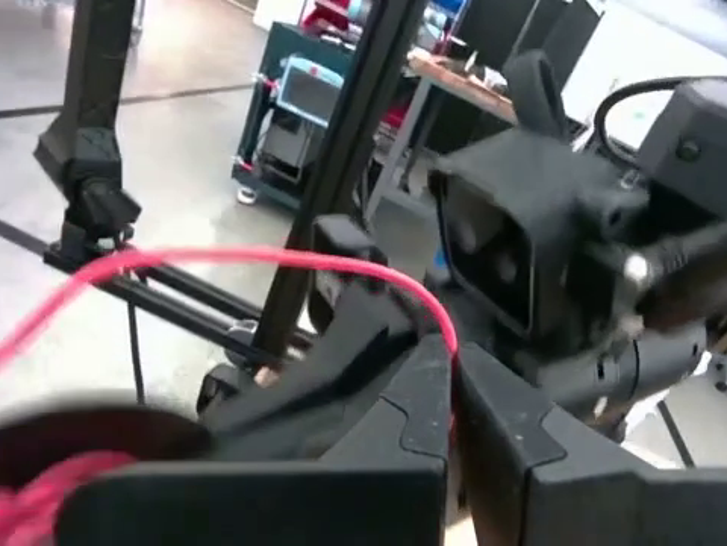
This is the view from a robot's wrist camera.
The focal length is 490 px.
1. What's farther from the viewpoint: pixel <28, 84> or the spool at <55, 470>?
pixel <28, 84>
2. How far does pixel <565, 34> lie from the point of view of this shot? (Unit: m)
3.68
3. Pixel <244, 314> vs pixel <296, 187>, which is nearer the lens?
pixel <244, 314>
